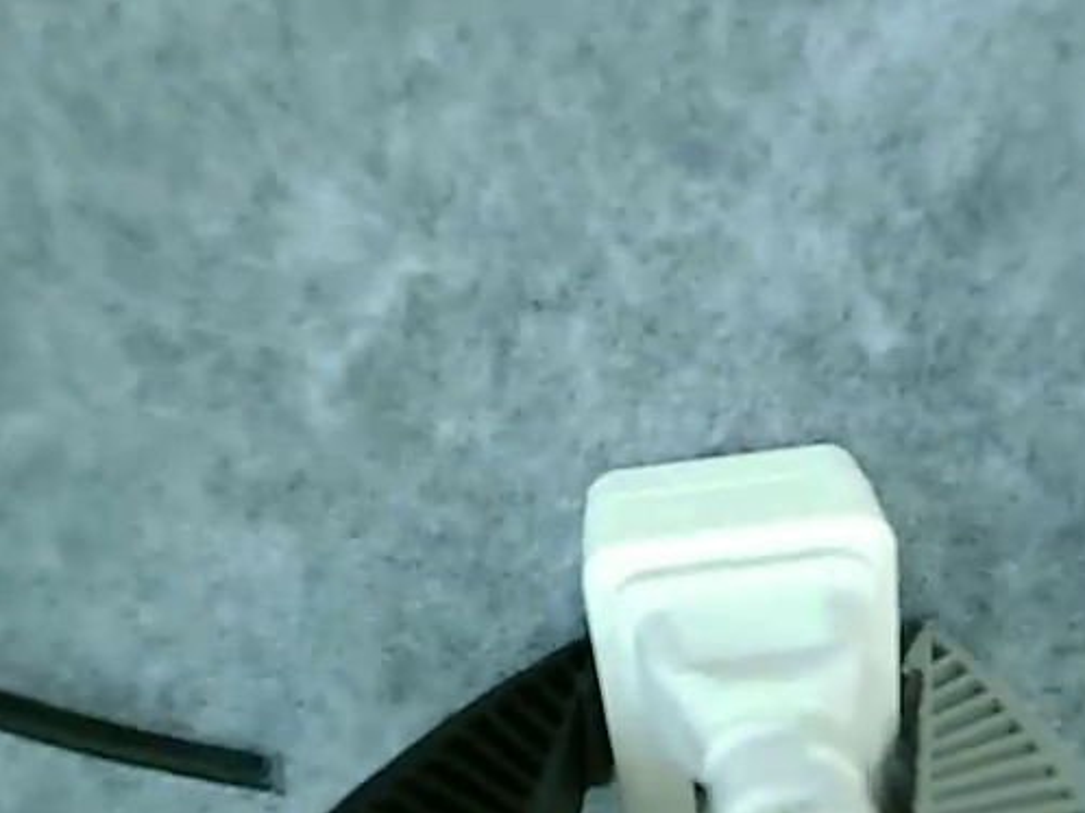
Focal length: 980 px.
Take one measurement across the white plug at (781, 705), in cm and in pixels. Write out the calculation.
Real span ~ 3.0 cm
Endpoints: (608, 728), (898, 691)
Span in pixels = sqrt((898 - 608)**2 + (728 - 691)**2) = 292 px
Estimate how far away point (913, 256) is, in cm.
9.2
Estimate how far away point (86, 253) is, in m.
0.088
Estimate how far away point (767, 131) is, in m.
0.086
